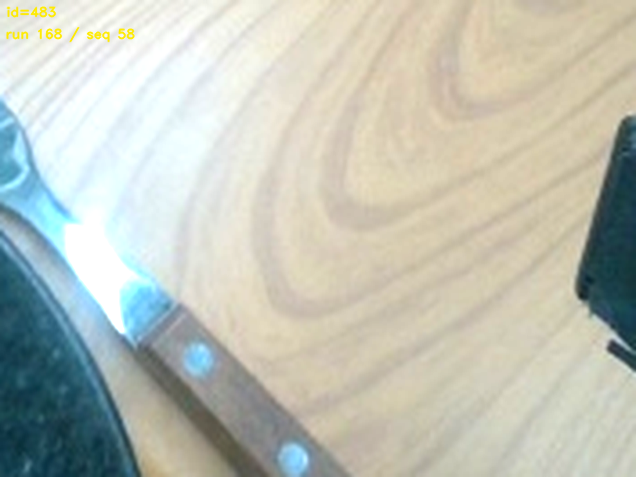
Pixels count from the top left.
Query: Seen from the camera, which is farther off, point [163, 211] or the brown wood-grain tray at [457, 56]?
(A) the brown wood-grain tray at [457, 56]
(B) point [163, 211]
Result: (A)
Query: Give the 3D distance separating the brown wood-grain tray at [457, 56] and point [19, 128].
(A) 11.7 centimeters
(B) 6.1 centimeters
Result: (A)
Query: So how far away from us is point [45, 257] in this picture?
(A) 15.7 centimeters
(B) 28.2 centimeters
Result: (A)
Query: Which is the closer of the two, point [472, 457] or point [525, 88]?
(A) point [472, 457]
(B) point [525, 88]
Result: (A)
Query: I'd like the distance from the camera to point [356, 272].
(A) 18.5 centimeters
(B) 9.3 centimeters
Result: (A)
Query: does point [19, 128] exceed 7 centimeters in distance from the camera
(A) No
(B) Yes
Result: (B)
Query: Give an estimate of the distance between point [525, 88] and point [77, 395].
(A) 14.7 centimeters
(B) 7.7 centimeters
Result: (A)
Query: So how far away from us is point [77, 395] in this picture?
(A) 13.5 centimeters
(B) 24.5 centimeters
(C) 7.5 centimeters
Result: (A)
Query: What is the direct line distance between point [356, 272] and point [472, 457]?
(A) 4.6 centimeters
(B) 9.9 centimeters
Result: (A)
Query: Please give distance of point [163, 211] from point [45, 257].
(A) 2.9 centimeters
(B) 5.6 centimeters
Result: (A)
